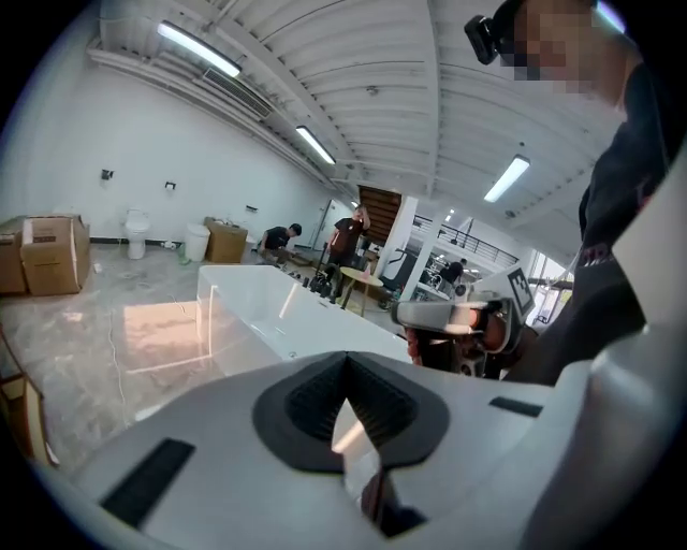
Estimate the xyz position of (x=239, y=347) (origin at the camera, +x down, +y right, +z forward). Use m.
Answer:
(0.352, -0.511, 0.681)

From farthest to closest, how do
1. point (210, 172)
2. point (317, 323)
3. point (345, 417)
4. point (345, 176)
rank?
point (345, 176) > point (210, 172) > point (317, 323) > point (345, 417)

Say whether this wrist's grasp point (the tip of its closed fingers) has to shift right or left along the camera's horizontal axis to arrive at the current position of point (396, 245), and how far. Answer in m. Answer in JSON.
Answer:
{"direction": "right", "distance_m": 1.442}

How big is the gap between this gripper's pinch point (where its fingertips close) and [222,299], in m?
0.894

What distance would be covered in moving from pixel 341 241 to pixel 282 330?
1.696 m

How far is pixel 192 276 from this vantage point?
166.1cm

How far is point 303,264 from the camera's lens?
4.038 metres

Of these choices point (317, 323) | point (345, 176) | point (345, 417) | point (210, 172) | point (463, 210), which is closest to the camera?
point (345, 417)

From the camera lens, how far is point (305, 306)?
4.146ft

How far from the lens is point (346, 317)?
44.55 inches

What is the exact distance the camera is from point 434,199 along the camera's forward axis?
9.748 feet

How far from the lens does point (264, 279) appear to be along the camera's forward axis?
141.2 cm

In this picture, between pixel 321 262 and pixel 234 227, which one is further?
pixel 321 262

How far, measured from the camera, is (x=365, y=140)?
89.50 inches

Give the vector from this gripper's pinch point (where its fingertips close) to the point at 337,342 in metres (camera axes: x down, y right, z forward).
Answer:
(0.427, -0.054, 1.014)

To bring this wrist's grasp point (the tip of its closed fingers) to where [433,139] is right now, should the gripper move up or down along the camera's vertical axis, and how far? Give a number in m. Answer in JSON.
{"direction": "up", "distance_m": 1.733}

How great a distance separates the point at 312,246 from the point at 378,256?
2.320 m

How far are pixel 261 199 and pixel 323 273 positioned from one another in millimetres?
2463

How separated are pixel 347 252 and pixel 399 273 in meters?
1.787

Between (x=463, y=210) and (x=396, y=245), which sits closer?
(x=463, y=210)

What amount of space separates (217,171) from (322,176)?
2.597 m

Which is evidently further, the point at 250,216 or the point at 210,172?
the point at 250,216

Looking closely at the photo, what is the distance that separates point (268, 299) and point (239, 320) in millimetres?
766

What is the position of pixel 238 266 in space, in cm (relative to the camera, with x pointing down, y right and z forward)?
(-7.3, -85.6, 118.8)

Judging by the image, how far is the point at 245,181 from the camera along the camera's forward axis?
108.46 inches

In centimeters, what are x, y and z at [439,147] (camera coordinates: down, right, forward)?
(-178.7, 133.0, 171.3)

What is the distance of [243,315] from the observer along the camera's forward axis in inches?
48.29
